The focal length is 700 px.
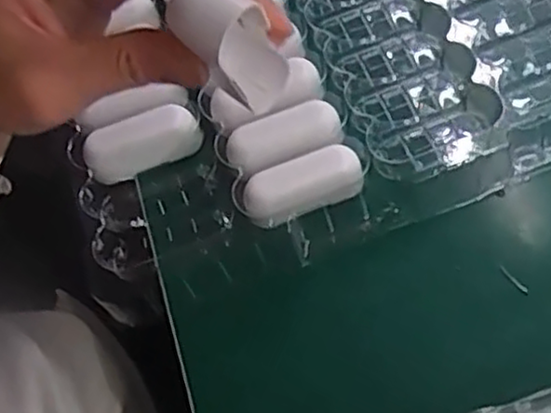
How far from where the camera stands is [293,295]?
0.360 m

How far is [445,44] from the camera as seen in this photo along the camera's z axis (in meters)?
0.400

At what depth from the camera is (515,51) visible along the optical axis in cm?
39.3

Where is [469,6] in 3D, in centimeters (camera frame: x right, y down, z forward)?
(11.4, -11.8, 40.9)

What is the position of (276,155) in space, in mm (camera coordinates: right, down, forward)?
(1, -27, 369)

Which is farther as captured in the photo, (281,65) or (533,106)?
(533,106)

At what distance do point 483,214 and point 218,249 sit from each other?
0.141m

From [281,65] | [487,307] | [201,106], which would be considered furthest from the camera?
[201,106]

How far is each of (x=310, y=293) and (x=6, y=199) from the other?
17.3 cm

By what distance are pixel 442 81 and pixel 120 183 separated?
0.190m

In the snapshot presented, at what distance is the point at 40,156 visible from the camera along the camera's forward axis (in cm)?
38.4

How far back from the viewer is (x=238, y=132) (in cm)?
37.6

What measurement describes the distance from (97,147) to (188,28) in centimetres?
17.8

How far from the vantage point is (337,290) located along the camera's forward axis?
0.361m

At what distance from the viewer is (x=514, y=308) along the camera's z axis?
1.149ft

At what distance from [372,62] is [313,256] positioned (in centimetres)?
12.1

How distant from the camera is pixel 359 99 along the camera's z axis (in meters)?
0.394

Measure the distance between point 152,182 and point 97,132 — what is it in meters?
0.041

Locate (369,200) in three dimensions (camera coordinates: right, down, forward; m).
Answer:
(0.050, -0.003, 0.372)

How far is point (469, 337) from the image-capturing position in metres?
0.348

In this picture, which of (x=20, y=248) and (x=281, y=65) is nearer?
(x=281, y=65)

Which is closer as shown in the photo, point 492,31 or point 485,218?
point 485,218

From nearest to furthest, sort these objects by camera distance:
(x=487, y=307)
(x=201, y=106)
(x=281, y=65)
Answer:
(x=281, y=65) < (x=487, y=307) < (x=201, y=106)
